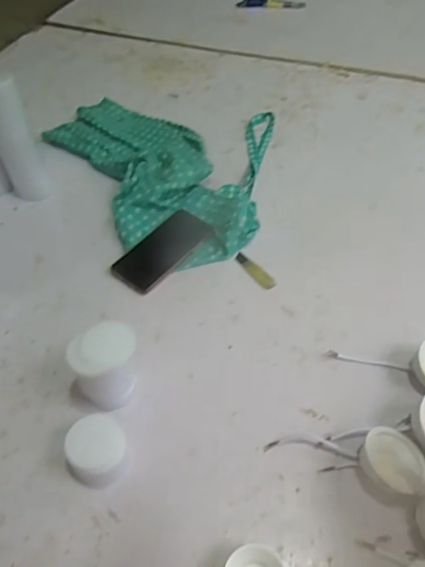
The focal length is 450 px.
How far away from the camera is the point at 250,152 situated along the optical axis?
86.8 cm

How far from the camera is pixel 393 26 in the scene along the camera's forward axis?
4.098 ft

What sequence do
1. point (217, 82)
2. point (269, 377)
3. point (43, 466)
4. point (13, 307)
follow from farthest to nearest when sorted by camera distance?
1. point (217, 82)
2. point (13, 307)
3. point (269, 377)
4. point (43, 466)

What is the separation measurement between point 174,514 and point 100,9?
1297mm

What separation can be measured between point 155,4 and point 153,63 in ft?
1.066

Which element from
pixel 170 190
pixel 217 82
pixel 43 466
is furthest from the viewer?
pixel 217 82

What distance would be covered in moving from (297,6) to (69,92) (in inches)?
29.32

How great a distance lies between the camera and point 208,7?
51.64 inches

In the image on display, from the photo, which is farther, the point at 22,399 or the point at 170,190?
the point at 170,190

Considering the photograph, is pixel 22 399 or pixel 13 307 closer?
pixel 22 399

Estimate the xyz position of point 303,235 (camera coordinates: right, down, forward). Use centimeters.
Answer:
(14.7, -7.6, 72.9)

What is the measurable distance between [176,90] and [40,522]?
0.878 metres

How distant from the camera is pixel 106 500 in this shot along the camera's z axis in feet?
1.512

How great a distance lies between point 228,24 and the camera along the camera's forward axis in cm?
126.2

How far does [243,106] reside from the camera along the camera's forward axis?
980 millimetres

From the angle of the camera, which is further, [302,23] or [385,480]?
[302,23]

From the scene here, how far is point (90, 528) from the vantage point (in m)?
0.446

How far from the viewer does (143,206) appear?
29.18 inches

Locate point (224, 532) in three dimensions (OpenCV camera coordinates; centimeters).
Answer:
(1.2, 25.0, 43.7)

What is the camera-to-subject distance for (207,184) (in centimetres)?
82.5

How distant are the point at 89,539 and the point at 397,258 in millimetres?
556

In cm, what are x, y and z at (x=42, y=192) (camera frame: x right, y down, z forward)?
(-28.7, -15.2, 78.7)

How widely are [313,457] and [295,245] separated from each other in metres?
0.341
